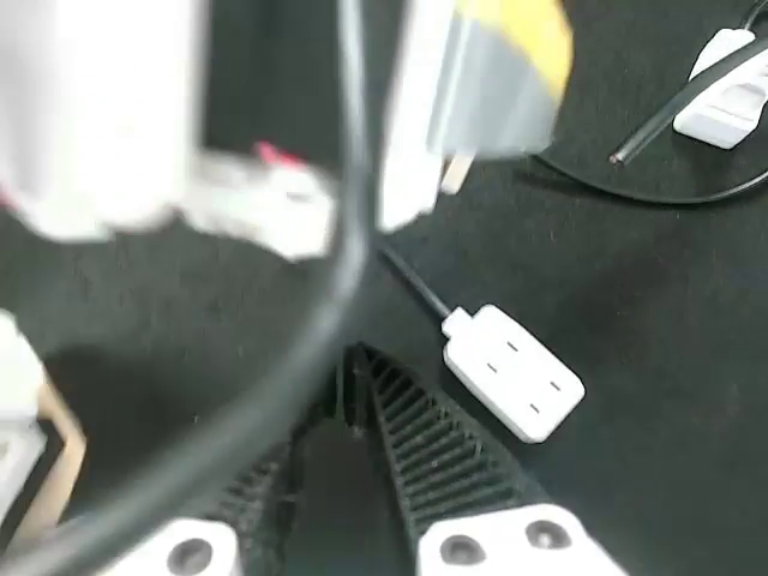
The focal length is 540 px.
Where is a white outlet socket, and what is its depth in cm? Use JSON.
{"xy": [515, 373], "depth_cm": 21.0}
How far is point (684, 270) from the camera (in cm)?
24.3
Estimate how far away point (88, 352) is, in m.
0.221
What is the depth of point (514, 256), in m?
0.239
